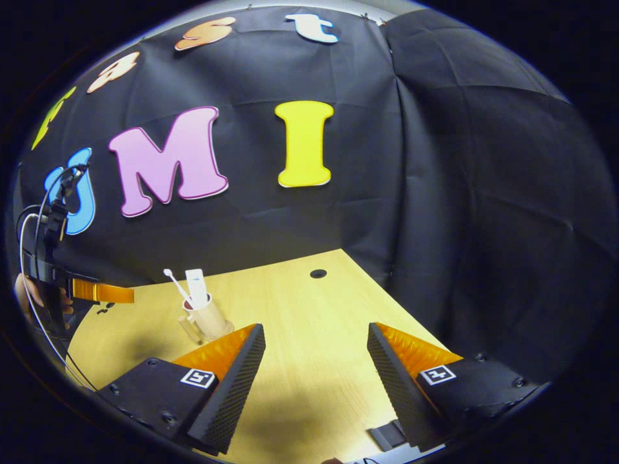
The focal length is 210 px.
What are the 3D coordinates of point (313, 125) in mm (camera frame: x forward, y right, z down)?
(543, 11, -358)

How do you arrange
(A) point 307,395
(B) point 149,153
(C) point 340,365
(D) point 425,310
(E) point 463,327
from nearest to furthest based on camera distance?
1. (A) point 307,395
2. (C) point 340,365
3. (B) point 149,153
4. (E) point 463,327
5. (D) point 425,310

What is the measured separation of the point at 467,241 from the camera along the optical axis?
0.488 m

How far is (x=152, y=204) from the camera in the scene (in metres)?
0.487

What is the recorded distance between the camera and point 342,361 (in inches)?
12.26

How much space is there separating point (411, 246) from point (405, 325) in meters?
0.364

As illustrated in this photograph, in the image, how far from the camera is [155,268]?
58.8cm

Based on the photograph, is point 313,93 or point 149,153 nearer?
point 149,153

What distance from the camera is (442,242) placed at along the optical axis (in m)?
0.567

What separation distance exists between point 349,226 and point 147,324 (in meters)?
0.763

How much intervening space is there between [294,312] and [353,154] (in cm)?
55.5

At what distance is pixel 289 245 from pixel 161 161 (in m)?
0.519

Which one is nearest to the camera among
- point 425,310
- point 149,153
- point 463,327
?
point 149,153

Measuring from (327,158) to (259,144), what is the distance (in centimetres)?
21.0

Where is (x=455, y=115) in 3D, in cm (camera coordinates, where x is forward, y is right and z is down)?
(41.4, 44.1, -40.9)

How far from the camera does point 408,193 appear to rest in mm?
638

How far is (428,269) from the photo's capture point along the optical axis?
613mm

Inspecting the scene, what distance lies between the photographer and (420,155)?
573 mm

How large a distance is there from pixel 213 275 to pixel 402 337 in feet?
2.305

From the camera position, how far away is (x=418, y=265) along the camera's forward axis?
638 mm

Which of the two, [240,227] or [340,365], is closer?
[340,365]

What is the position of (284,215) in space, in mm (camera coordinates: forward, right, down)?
(644, -80, -59)
